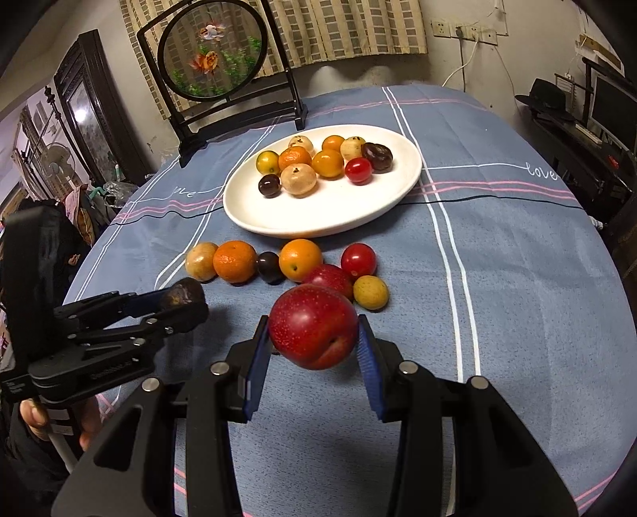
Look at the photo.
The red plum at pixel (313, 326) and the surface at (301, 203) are 0.216m apart.
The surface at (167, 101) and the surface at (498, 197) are 0.760m apart.
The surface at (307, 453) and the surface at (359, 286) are 0.126m apart.
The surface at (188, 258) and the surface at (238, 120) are 0.475m apart.
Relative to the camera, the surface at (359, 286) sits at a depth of 0.178m.
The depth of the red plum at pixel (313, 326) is 0.097m.
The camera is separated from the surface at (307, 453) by 0.123m.
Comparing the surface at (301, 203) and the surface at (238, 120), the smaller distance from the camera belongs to the surface at (301, 203).
